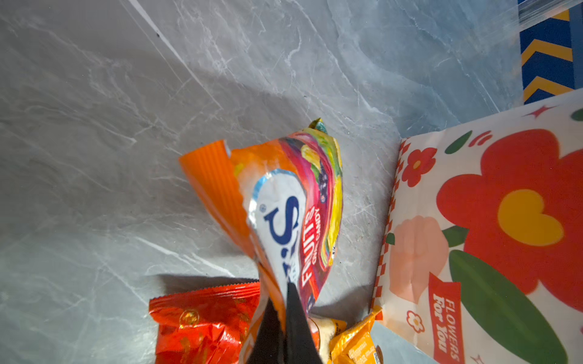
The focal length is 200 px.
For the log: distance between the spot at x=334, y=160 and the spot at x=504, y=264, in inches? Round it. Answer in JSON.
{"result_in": 5}
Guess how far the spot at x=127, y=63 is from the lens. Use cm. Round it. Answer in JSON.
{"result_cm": 15}
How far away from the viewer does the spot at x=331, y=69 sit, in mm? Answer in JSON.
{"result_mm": 227}
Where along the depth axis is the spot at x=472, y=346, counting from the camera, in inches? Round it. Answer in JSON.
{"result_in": 6}
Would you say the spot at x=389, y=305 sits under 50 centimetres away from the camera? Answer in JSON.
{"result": true}
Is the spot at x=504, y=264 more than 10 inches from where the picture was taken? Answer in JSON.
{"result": false}
